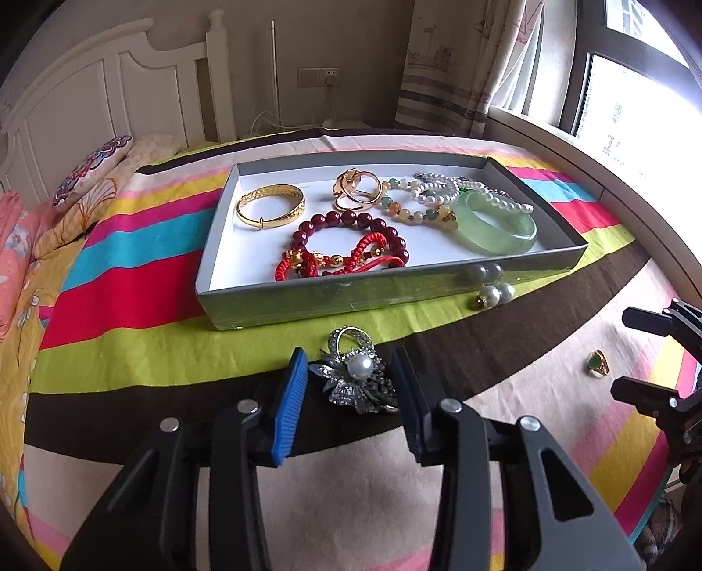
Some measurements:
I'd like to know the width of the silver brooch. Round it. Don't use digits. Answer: three centimetres
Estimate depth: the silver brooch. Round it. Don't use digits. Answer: twelve centimetres
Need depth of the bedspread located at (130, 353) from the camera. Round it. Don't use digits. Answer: twelve centimetres
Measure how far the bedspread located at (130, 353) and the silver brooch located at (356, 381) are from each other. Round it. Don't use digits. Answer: fourteen centimetres
